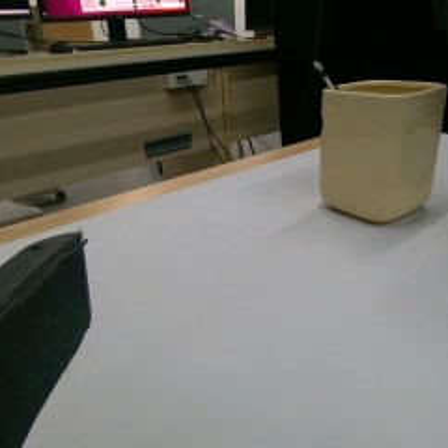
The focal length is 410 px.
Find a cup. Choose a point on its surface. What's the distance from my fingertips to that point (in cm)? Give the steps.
Where the fingertips would meet: pixel (264, 250), depth ≈ 11.4 cm
Cup: pixel (381, 114), depth ≈ 30.7 cm
Ahead = object depth - fingertip depth = 30.7 - 11.4 = 19.3 cm
Right of the fingertips ≈ 10.5 cm
Down from the fingertips ≈ -9.1 cm
Straight-line distance = sqrt(ahead^2 + right^2 + down^2) = sqrt(19.3^2 + 10.5^2 + (-9.1)^2) = 23.8 cm
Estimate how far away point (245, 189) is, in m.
0.450
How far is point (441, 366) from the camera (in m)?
0.205
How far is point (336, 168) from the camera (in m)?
0.356
